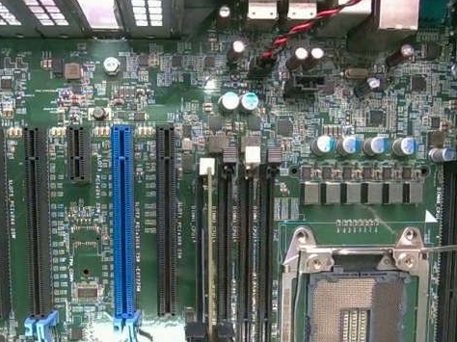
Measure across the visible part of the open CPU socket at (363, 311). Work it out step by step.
True size ~ 7.6 cm
Edge pixels: (282, 310), (426, 312)
Apparent size = sqrt((426 - 282)**2 + (312 - 310)**2) = 144 px
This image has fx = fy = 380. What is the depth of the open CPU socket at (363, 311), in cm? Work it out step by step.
Distance from the camera = focal length * true size / apparent size = 380 * 7.6 / 144 = 20.1 cm
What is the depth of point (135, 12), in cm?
15.3
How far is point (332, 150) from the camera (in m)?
0.186
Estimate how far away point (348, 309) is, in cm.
19.1
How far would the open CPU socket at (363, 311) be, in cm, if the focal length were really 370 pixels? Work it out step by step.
Distance from the camera = focal length * true size / apparent size = 370 * 7.6 / 144 = 19.5 cm
